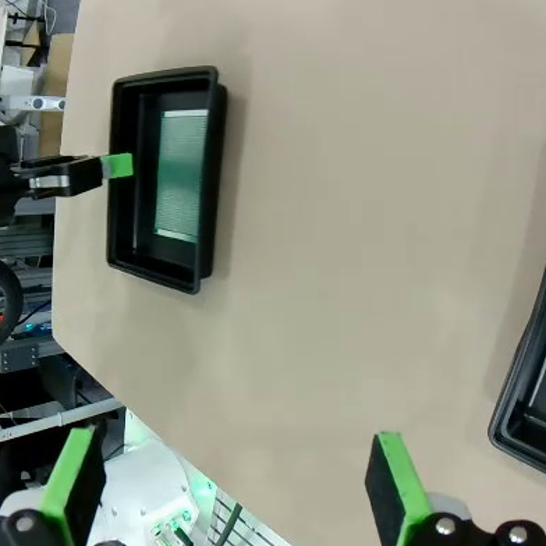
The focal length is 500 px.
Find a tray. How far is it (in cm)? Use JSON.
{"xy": [167, 114], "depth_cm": 45.4}
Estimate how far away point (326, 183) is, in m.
0.340
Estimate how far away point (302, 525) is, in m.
0.397
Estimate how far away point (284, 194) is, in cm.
36.9
